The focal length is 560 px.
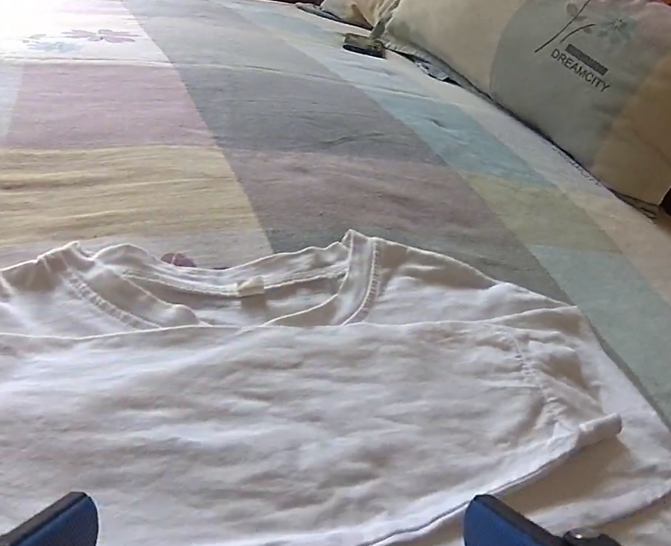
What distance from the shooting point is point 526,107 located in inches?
33.38

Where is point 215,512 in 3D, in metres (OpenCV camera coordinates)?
(-0.044, 0.088, 0.192)

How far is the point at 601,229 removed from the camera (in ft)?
1.95

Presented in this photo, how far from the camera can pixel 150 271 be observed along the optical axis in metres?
0.29

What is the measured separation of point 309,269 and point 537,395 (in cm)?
15.2

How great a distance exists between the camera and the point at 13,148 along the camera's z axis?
372 mm

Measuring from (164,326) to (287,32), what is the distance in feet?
2.85

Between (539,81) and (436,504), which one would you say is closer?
(436,504)

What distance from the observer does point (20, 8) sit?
0.80m

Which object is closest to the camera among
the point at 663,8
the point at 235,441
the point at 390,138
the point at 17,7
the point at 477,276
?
the point at 235,441

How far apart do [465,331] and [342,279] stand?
3.17 inches

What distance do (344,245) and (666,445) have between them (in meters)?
0.24

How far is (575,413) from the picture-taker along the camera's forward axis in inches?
11.74

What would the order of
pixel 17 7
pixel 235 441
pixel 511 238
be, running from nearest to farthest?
pixel 235 441 < pixel 511 238 < pixel 17 7

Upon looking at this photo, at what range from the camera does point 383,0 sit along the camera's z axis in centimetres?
129.1

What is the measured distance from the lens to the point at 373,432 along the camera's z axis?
0.809ft

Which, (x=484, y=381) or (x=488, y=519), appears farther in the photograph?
(x=484, y=381)

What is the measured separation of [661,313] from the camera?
48.0 cm

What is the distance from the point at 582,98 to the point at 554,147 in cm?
9.7

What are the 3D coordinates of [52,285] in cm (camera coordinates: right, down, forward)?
(-14.5, 0.2, 26.6)

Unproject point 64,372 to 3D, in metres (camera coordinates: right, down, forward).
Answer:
(-0.118, 0.041, 0.224)

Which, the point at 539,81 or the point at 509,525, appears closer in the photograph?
the point at 509,525

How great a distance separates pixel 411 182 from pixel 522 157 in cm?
28.0
